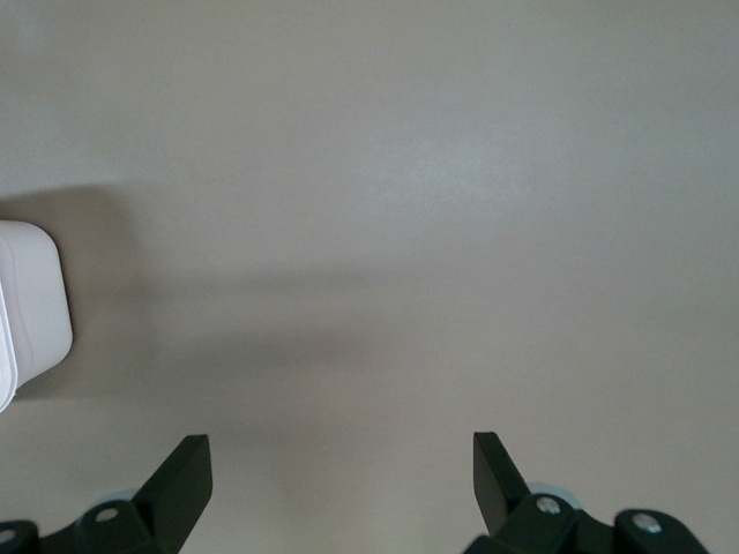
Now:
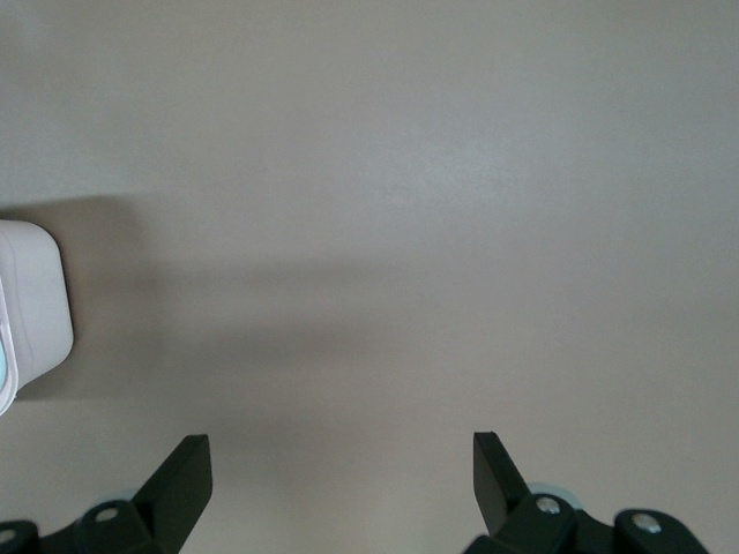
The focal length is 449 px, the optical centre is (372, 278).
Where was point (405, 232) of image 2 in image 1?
[399, 227]
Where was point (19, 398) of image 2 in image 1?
[18, 397]
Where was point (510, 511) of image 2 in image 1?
on the gripper
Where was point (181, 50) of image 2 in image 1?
[175, 51]
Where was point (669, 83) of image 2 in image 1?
[656, 76]
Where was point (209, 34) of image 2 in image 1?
[202, 34]
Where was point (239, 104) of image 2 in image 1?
[233, 103]
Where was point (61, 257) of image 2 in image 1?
[60, 257]
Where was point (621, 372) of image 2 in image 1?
[616, 363]
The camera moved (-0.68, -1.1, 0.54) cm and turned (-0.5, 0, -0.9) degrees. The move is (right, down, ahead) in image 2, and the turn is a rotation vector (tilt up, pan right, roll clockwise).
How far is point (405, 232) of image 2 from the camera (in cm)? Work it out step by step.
In image 1: (399, 227)
Lens distortion: small
Without the rotation = (399, 227) rotated by (0.5, 0, 0.9) degrees = (400, 223)
Parallax in y = 223 - 232 = -9 px, too small to triangulate
Depth by eye ≈ 56.8 cm
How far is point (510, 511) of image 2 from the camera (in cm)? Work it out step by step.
In image 1: it moves with the camera, so can't triangulate
Depth by eye ≈ 11.5 cm
